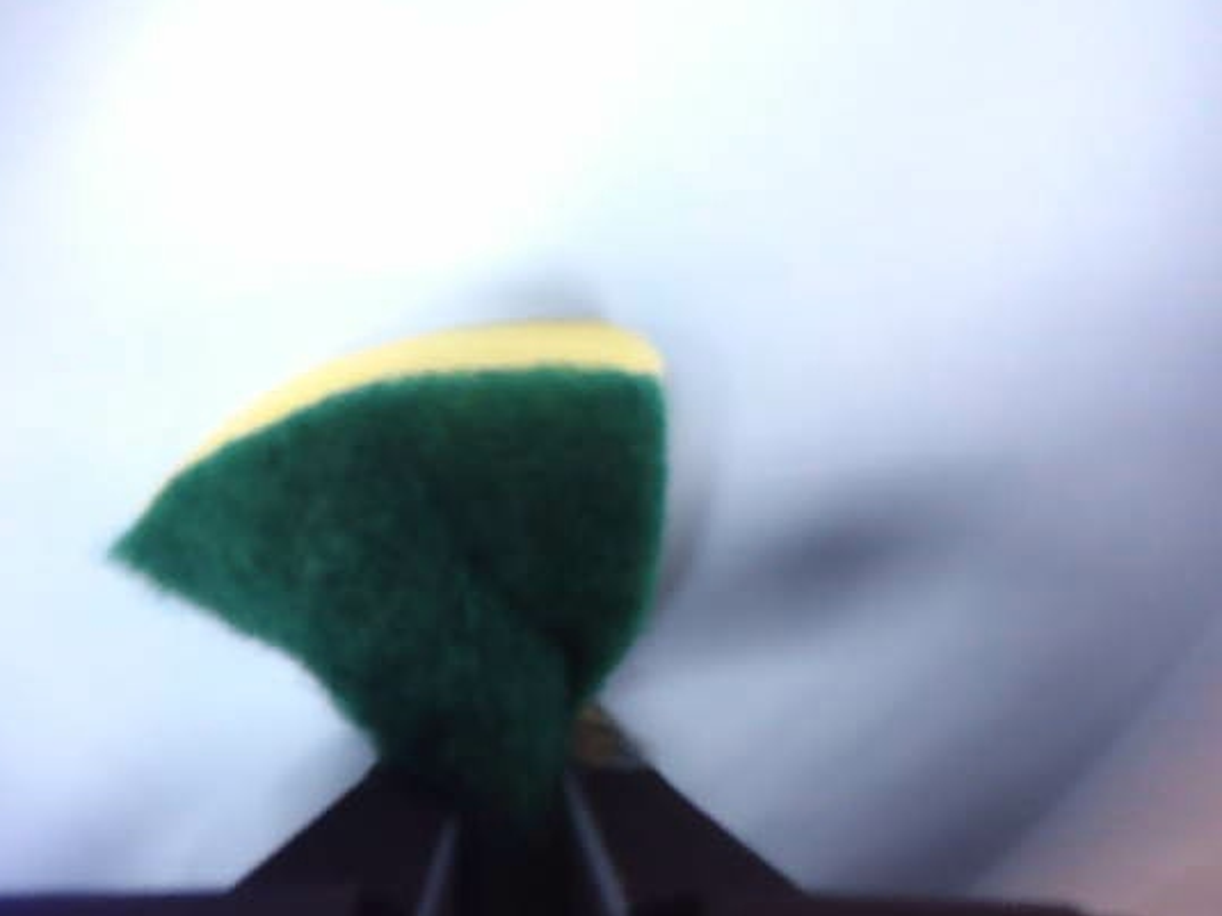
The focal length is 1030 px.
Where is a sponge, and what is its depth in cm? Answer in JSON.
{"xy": [432, 512], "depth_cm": 11.8}
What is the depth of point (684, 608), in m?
0.15
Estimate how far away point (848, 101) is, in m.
0.12
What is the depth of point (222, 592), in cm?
12.2
